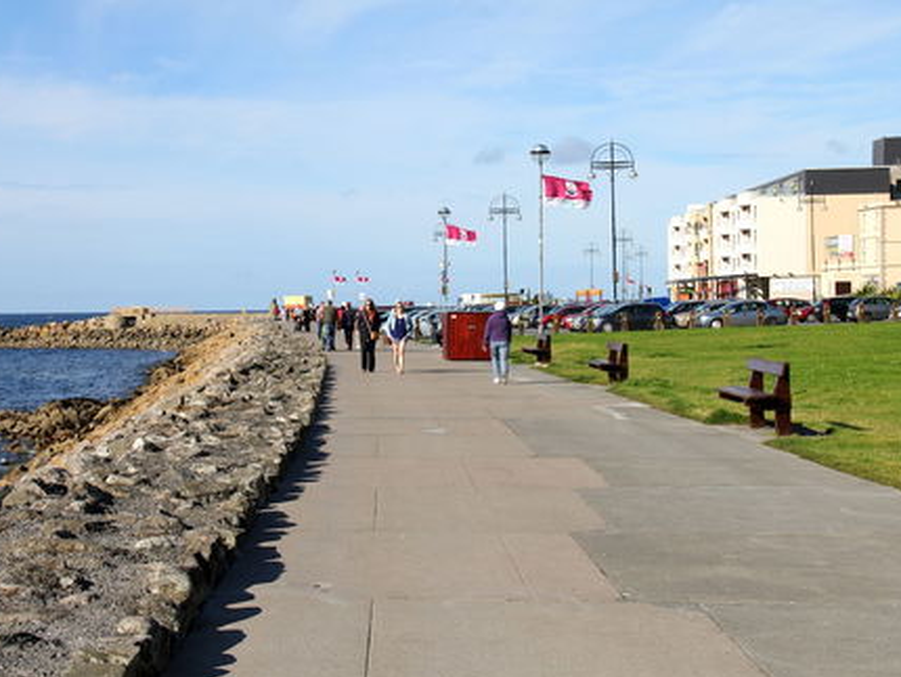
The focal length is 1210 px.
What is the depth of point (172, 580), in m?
6.11
